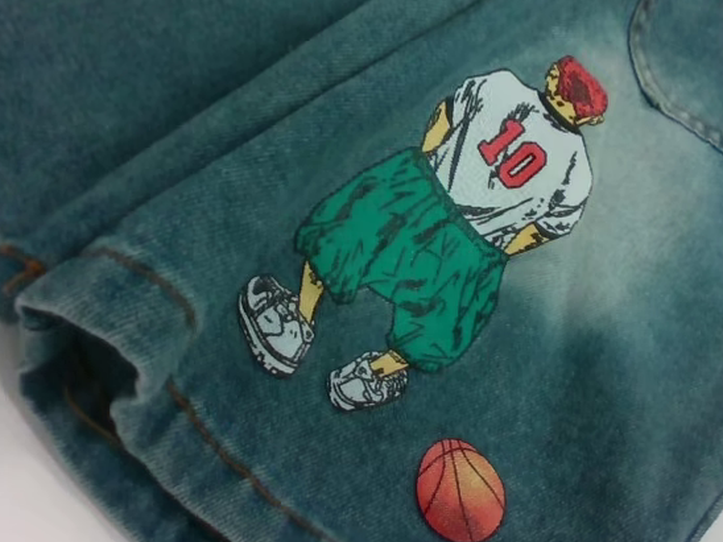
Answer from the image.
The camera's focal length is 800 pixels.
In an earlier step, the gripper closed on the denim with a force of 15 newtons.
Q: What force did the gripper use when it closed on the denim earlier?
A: The gripper used a force of 15 newtons.
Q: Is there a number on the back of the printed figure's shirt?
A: Yes, there is a number on the back of the shirt.
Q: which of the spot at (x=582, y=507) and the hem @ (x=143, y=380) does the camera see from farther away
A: The spot at (x=582, y=507)
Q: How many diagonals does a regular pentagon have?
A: A regular pentagon has five diagonals.
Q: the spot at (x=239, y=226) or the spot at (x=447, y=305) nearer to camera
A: The spot at (x=239, y=226)
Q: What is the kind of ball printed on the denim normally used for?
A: Playing basketball
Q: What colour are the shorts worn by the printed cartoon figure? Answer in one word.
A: Green
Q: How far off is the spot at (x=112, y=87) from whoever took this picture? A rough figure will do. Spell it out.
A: Twenty centimetres
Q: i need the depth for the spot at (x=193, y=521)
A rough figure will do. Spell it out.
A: Seventeen centimetres
